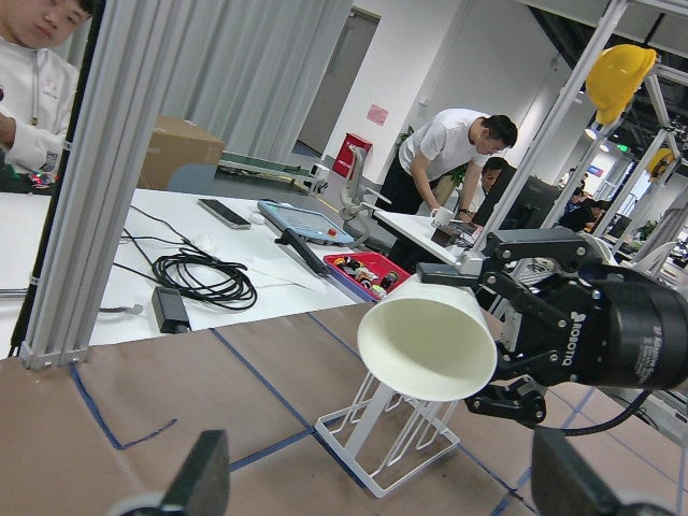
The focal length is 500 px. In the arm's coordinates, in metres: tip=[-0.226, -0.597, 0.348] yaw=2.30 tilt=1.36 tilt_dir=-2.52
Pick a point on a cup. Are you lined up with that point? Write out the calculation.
Cup: at (426, 343)
Where the gripper would land if lowered straight down: below the picture
Offset right in the picture ≈ 0.061 m
Offset up in the picture ≈ 0.164 m
Picture right, in the arm's axes = (cos(yaw), sin(yaw)) = (cos(2.30), sin(2.30)) = (-0.666, 0.746)
Picture up, in the arm's axes = (-sin(yaw), cos(yaw)) = (-0.746, -0.666)
Move = offset right × picture right + offset up × picture up = 0.061 × (-0.666, 0.746) + 0.164 × (-0.746, -0.666) = (-0.163, -0.064) m
Target = tip + move = (-0.226, -0.597) + (-0.163, -0.064) = (-0.389, -0.661) m
Distance to move = √((-0.163)² + (-0.064)²) = 0.175 m
Lined up (within 0.02 m)? 0.175 ≥ 0.02, so no
